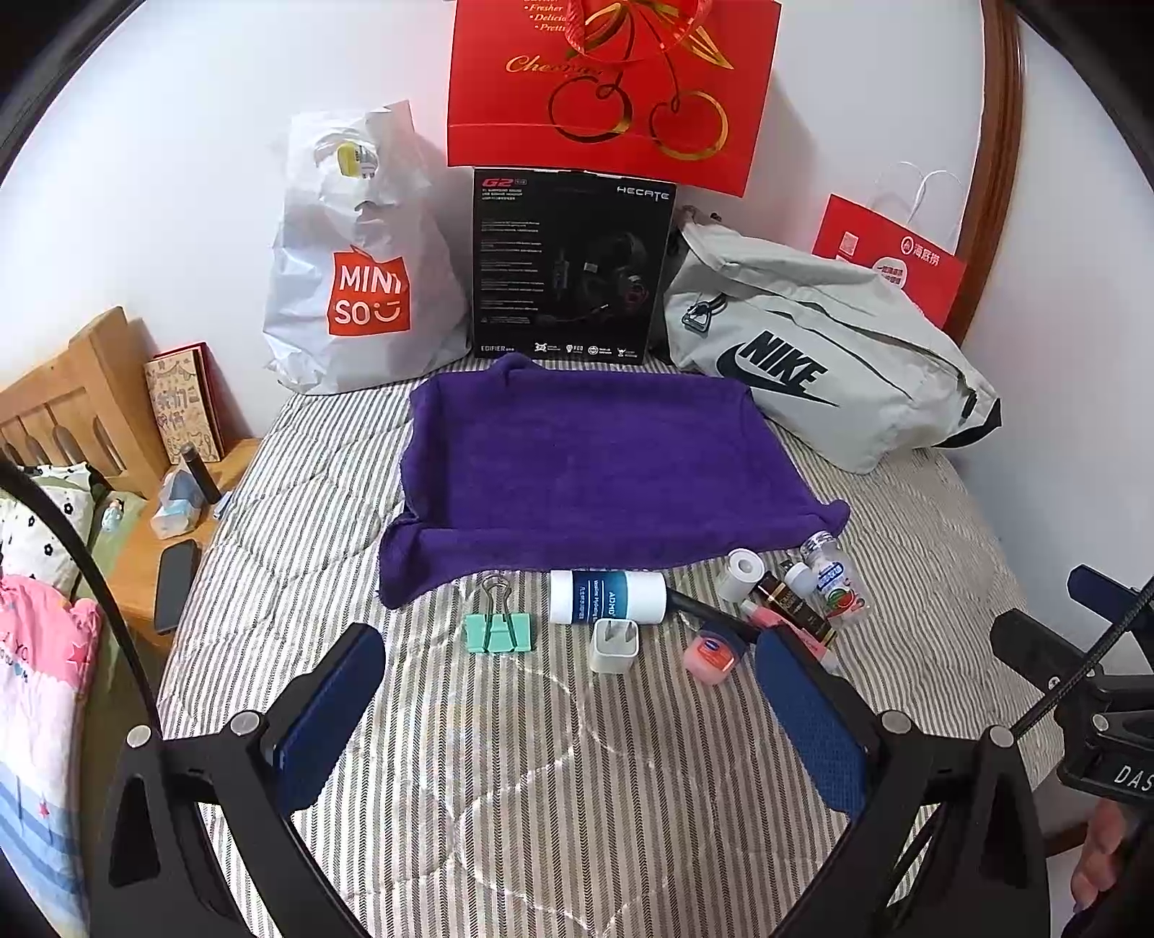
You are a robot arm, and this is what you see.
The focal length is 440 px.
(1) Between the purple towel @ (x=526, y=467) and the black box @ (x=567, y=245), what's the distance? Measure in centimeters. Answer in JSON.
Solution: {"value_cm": 24.5}
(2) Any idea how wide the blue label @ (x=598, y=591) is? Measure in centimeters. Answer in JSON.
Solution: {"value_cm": 3.4}
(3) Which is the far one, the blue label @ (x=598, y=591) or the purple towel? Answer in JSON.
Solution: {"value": "purple towel"}
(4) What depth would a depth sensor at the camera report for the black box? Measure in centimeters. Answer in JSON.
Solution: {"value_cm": 41.4}
